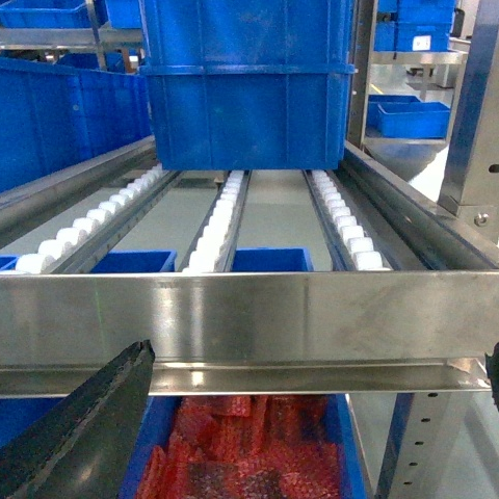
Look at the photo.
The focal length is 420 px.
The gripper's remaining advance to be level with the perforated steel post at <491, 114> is 28 centimeters.
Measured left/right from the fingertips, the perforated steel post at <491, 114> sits 16 centimeters right.
